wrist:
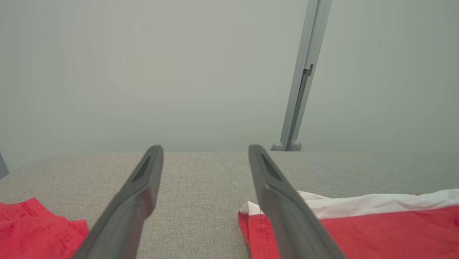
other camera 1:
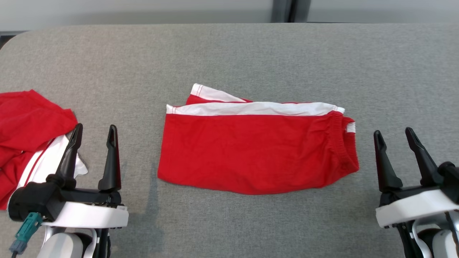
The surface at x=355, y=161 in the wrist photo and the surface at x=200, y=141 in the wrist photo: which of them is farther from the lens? The surface at x=200, y=141 in the wrist photo is more distant.
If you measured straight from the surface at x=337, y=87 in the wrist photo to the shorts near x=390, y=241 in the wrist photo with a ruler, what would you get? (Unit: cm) My estimate is 58.9 cm.
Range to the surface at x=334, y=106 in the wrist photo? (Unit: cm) Close to 75.4 cm.
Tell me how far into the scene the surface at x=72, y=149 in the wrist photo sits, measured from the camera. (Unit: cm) The depth is 65.9 cm.
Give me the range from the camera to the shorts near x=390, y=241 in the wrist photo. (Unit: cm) 22.3 cm.
